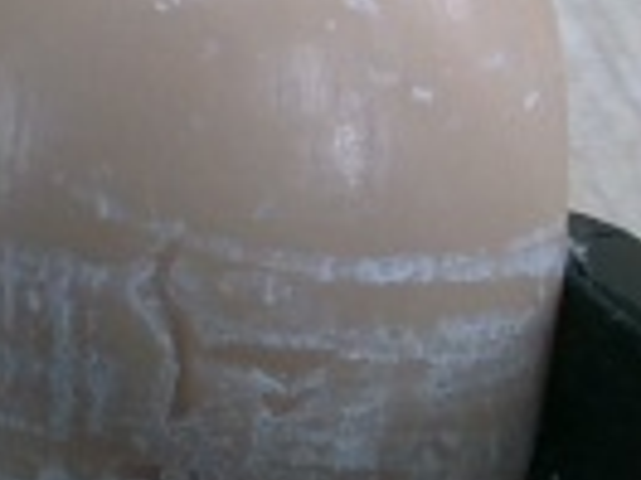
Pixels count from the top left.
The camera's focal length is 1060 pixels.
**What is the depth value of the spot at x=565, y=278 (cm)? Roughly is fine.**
The spot at x=565, y=278 sits about 9 centimetres away.

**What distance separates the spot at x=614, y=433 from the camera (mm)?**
Estimated at 84 millimetres.

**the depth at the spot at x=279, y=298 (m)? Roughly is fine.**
Estimated at 0.07 metres.

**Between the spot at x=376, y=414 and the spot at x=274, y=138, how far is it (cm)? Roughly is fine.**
About 2 centimetres.

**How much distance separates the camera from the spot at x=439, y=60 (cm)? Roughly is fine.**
It's 7 centimetres away.

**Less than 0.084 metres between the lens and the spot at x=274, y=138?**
yes

